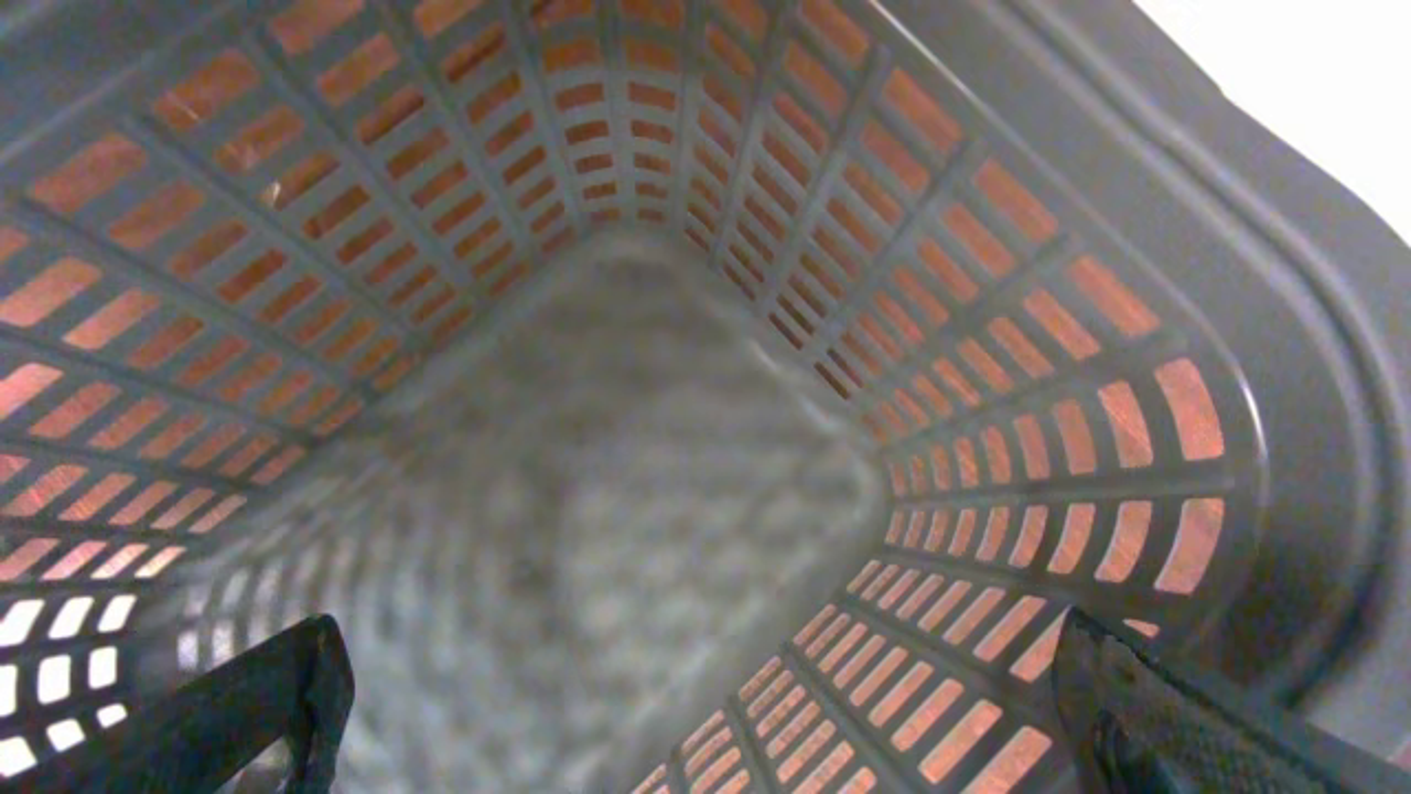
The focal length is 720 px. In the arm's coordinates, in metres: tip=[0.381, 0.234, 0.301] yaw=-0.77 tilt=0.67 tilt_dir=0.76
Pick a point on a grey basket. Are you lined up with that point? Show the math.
Grey basket: at (869, 320)
Spot straight below the gripper: (687, 579)
Gap right in the image ~ 0.072 m
Gap up in the image ~ 0.106 m
Image right, in the arm's axes = (cos(yaw), sin(yaw)) = (cos(-0.77), sin(-0.77)) = (0.718, -0.696)
Image up, in the arm's axes = (-sin(yaw), cos(yaw)) = (0.696, 0.718)
Move = gap right * image right + gap up * image up = 0.072 * (0.718, -0.696) + 0.106 * (0.696, 0.718) = (0.125, 0.026) m
Goal = tip + move = (0.381, 0.234) + (0.125, 0.026) = (0.506, 0.260) m
Distance to move = sqrt(0.125**2 + 0.026**2) = 0.128 m
Lined up (within 0.02 m)? 0.128 >= 0.02, so no
